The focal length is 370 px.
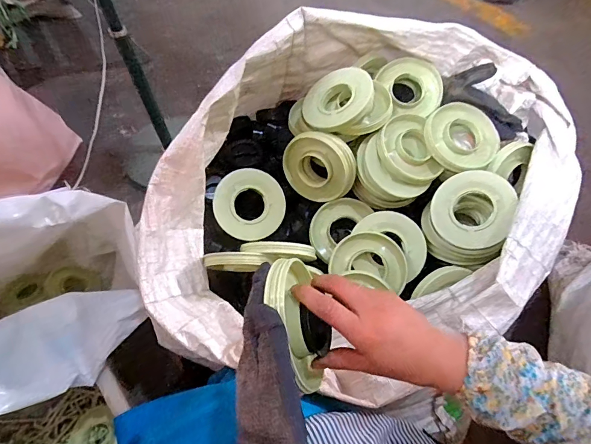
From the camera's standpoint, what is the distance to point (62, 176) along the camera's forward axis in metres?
1.234

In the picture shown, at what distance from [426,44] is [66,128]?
114.8cm

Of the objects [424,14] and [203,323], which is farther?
[424,14]

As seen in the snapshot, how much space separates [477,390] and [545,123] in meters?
0.552

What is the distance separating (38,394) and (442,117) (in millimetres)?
815

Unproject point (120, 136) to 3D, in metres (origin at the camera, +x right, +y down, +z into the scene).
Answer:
(-0.635, -0.312, 1.349)

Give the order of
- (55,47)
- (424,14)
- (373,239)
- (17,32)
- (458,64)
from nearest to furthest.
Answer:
(373,239) → (458,64) → (17,32) → (55,47) → (424,14)

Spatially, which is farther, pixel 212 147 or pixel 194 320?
pixel 212 147

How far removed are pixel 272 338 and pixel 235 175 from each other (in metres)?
0.424

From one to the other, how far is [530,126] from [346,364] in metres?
0.645

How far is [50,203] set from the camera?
57.1 centimetres

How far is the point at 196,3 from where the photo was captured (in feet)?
7.485

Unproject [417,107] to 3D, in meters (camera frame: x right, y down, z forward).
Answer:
(0.239, -0.223, 0.723)

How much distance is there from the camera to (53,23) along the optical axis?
1380 millimetres

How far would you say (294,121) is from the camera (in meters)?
0.735

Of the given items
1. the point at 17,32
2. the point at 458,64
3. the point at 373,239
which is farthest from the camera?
the point at 17,32

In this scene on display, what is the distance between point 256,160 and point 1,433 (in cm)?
79.1

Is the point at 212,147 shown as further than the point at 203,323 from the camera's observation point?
Yes

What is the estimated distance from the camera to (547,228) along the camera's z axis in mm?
550

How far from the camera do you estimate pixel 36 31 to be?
4.472ft

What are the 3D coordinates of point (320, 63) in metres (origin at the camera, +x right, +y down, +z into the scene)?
(0.048, -0.308, 0.718)

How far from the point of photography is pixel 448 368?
32.5 centimetres

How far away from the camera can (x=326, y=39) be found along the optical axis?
2.226 feet
